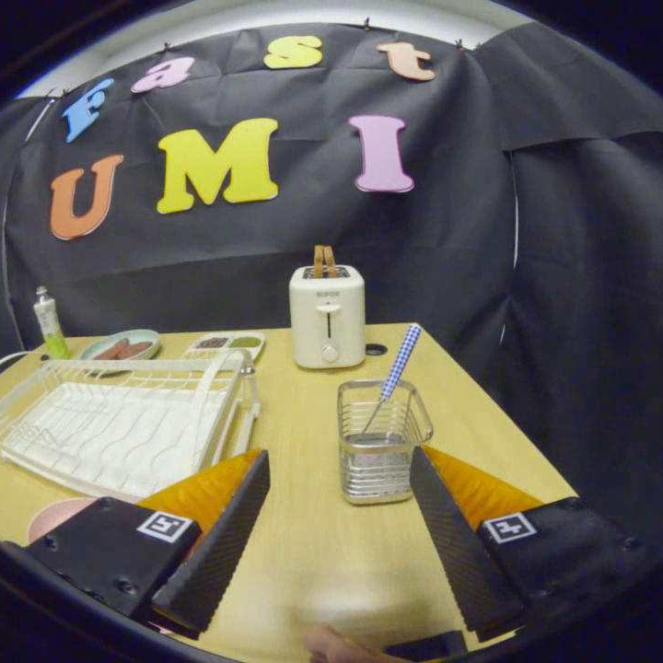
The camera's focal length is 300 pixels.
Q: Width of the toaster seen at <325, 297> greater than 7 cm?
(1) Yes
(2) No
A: (1)
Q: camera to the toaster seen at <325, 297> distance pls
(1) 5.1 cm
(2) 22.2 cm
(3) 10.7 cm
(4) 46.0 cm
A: (4)
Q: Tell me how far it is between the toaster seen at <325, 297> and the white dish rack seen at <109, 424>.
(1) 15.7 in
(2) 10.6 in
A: (1)
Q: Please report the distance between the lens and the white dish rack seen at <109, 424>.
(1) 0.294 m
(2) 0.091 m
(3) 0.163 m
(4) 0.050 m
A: (1)
